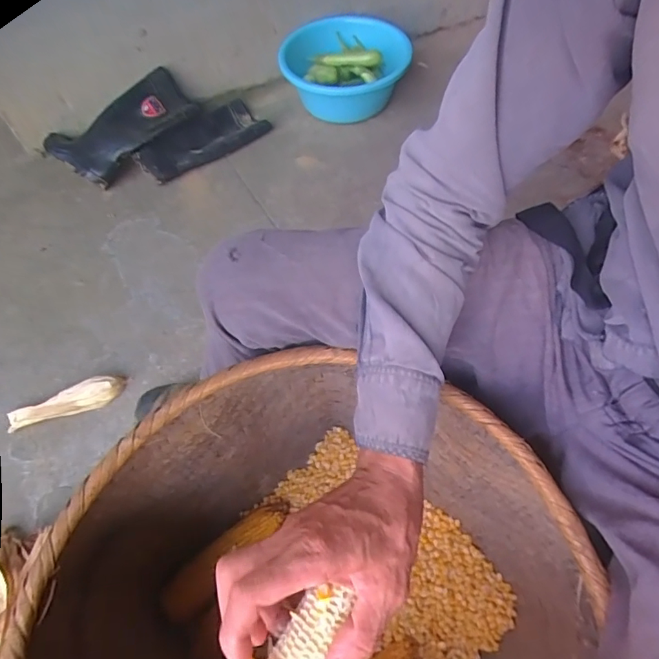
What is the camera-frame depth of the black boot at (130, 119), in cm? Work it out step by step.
Opposite edges: (61, 160), (168, 70)
Actual size parallel to the image plane ~ 36.9 cm
Apparent size = sqrt((168 - 61)**2 + (160 - 70)**2) = 140 px
Focal length ~ 440 px
Distance = focal length * actual size / apparent size = 440 * 36.9 / 140 = 116.0 cm
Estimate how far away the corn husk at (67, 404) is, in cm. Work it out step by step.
Opposite edges: (8, 422), (126, 383)
Actual size parallel to the image plane ~ 24.0 cm
Apparent size = sqrt((126 - 8)**2 + (422 - 383)**2) = 124 px
Distance = focal length * actual size / apparent size = 440 * 24.0 / 124 = 85.2 cm
